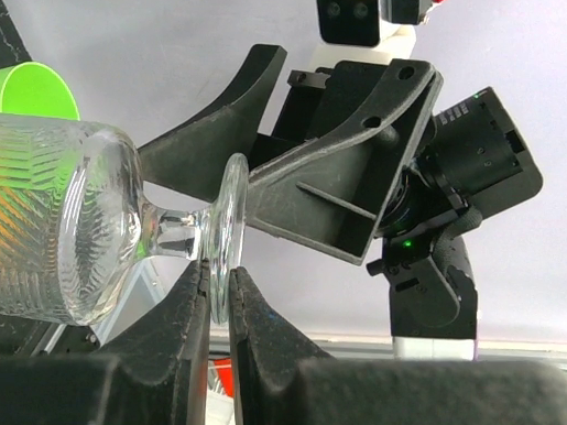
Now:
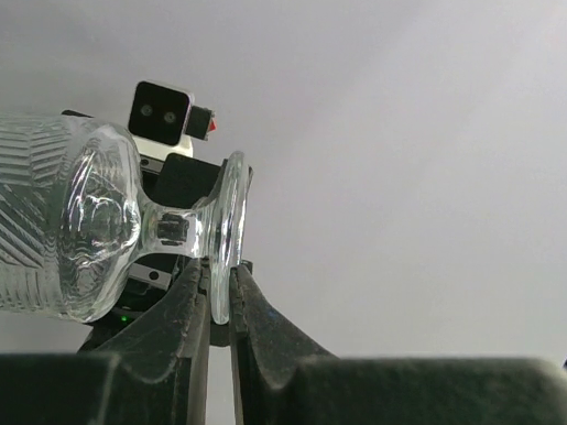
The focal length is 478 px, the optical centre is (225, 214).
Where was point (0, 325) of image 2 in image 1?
hidden
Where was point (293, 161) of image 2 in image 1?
[521, 3]
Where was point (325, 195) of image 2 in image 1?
[566, 45]
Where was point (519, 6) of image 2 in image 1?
out of view
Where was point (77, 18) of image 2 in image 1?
out of view
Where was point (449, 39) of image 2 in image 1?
out of view
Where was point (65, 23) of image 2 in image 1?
out of view
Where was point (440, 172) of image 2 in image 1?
out of view
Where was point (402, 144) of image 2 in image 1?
out of view
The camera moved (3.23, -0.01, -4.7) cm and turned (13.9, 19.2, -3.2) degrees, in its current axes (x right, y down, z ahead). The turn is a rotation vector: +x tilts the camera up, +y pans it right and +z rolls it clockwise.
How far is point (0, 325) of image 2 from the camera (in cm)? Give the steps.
In image 1: hidden, so can't triangulate
Depth ≈ 68.6 cm
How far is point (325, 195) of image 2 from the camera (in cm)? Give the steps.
In image 1: (566, 45)
Lens distortion: too large to triangulate
Depth ≈ 57.0 cm
